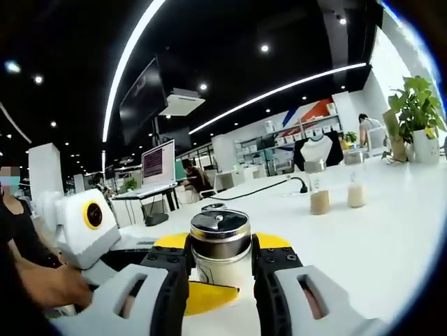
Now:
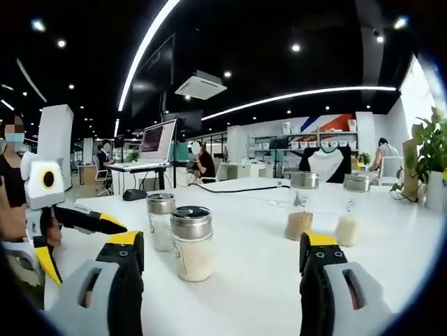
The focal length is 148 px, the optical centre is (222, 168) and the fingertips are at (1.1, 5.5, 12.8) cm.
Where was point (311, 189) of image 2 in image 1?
[321, 172]
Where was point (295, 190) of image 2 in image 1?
[310, 175]
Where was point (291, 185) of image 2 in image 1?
[306, 172]
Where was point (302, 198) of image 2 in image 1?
[316, 181]
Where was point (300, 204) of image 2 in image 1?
[315, 186]
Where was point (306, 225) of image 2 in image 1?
[326, 200]
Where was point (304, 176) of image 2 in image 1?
[314, 162]
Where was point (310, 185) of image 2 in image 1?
[320, 169]
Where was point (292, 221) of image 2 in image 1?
[314, 200]
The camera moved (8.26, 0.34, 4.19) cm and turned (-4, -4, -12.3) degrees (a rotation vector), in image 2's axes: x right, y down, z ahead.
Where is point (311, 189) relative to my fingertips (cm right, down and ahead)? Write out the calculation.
Same point in image 1: (321, 172)
Lens distortion: too large to triangulate
Depth: about 20.8 cm
Right of the camera: about 14.5 cm
Down from the camera: about 3.6 cm
From the fingertips = (right, down, depth) - fingertips = (14.5, 3.6, 20.8) - (1.1, 5.5, 12.8) = (13.4, -1.9, 8.0) cm
Between the fingers? no
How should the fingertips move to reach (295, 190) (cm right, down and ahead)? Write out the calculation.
Same point in image 1: (310, 175)
Lens distortion: too large to triangulate
Depth: about 22.5 cm
Right of the camera: about 12.4 cm
Down from the camera: about 3.7 cm
From the fingertips = (right, down, depth) - fingertips = (12.4, 3.7, 22.5) - (1.1, 5.5, 12.8) = (11.3, -1.8, 9.7) cm
Between the fingers? no
